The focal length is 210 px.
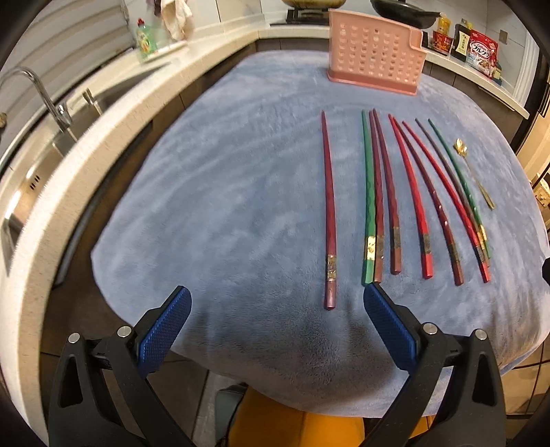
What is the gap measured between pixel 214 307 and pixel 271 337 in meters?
0.048

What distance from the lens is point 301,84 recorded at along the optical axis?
30.7cm

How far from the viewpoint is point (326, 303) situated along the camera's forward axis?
0.137 meters

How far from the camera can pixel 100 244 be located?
0.569 feet

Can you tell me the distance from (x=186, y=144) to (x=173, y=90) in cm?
16.5

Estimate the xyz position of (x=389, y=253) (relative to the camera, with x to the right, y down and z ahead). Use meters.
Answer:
(0.092, 0.024, 0.152)

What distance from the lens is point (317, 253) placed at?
15.9 cm

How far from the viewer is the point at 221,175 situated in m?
0.206

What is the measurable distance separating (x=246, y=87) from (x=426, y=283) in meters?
0.383

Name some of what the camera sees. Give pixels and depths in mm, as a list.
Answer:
- rack (375, 65): 264 mm
- lone chopstick (328, 206): 177 mm

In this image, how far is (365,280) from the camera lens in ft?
0.465

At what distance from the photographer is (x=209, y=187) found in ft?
0.655

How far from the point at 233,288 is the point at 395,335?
4.51 inches

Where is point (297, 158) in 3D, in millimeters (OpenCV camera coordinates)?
(23, -66, 209)

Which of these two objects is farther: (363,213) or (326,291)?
(363,213)

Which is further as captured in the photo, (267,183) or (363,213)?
(267,183)

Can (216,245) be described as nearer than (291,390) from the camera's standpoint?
No

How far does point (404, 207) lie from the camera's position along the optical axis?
0.570ft
